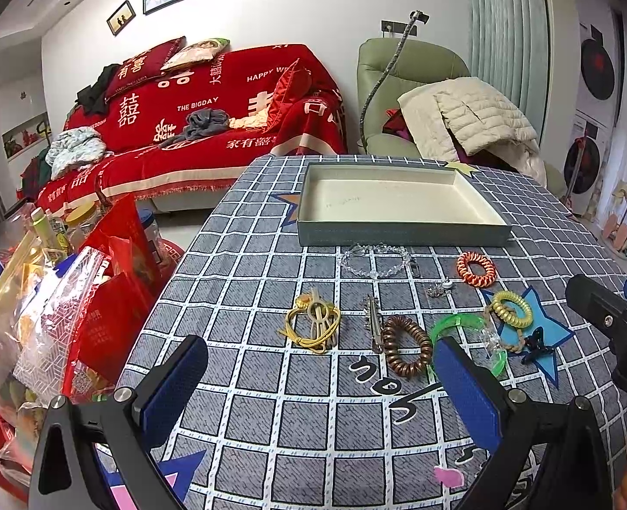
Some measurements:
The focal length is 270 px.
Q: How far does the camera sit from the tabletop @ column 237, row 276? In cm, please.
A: 28.9
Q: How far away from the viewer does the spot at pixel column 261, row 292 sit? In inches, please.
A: 10.6
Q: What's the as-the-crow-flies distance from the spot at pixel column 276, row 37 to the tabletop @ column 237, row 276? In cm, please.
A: 191.2
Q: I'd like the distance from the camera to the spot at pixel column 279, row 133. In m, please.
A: 1.002
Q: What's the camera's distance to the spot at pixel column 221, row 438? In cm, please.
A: 15.2
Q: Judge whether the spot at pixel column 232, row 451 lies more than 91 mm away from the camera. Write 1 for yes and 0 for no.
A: 1
